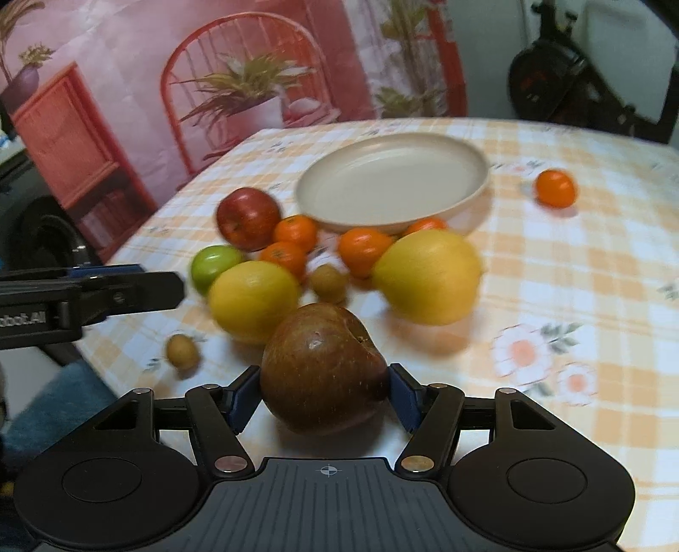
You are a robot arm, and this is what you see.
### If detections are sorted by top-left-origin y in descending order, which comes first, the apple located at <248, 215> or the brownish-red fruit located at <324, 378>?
the brownish-red fruit

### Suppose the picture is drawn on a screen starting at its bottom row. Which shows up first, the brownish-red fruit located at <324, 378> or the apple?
the brownish-red fruit

